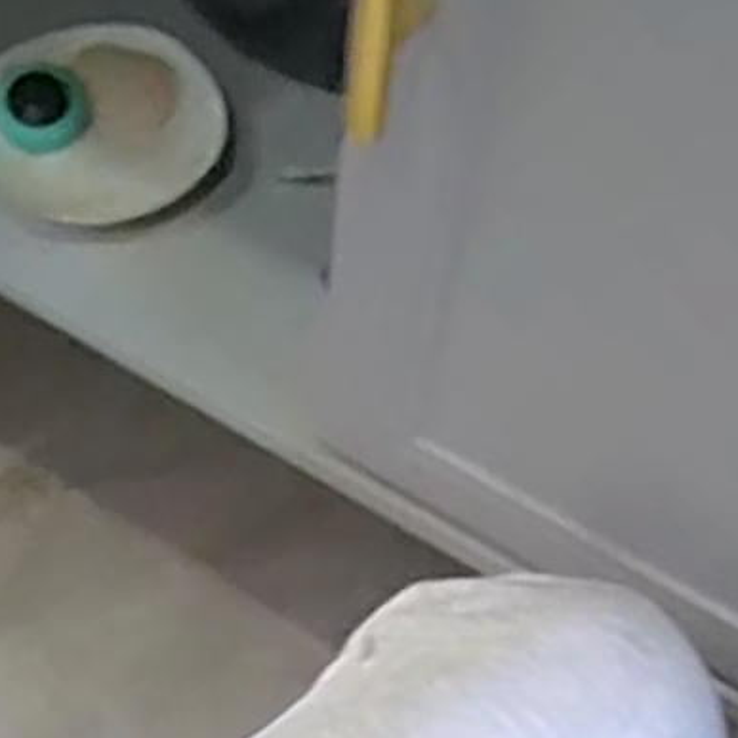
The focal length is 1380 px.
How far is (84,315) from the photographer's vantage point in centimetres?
69.5

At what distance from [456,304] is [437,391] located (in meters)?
0.050

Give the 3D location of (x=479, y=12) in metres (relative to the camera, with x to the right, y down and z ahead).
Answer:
(0.029, -0.093, 0.379)

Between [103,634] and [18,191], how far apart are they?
1.040 feet

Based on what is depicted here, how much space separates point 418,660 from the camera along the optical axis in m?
0.429

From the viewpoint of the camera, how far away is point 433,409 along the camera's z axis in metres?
0.518

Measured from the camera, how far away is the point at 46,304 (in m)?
0.687

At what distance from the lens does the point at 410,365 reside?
50.8 centimetres

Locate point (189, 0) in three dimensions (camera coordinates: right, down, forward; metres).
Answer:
(-0.084, -0.169, 0.655)

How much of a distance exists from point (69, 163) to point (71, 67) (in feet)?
0.166

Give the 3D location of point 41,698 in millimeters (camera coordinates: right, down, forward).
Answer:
(-203, 204, 831)

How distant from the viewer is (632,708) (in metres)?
0.410

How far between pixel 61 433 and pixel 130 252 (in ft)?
0.909

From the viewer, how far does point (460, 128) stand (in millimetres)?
409

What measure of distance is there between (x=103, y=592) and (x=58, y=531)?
5.2cm

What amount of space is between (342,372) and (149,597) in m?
0.367

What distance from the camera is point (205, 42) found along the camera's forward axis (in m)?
0.662

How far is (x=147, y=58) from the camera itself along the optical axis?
68.8cm
